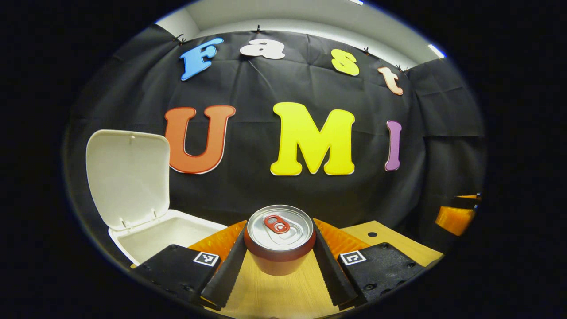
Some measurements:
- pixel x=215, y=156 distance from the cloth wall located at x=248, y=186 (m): 0.168
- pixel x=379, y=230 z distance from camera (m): 0.545
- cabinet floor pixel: cabinet floor not found
